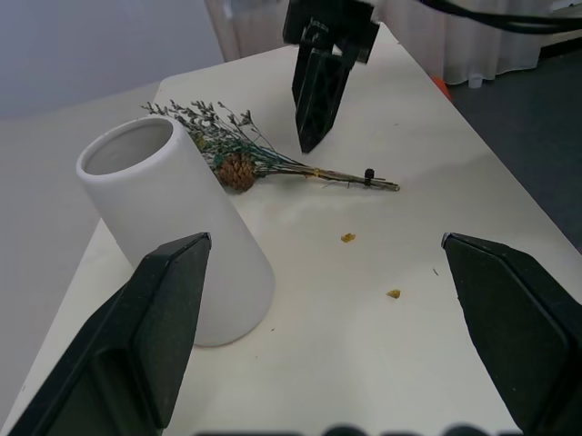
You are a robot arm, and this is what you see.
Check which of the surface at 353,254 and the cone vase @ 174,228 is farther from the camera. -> surface at 353,254
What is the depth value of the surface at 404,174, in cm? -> 32.8
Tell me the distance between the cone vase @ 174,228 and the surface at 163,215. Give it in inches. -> 0.4
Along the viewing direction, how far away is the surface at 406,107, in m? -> 0.409
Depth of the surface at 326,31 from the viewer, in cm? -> 23.9
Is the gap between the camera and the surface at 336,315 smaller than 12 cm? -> nope
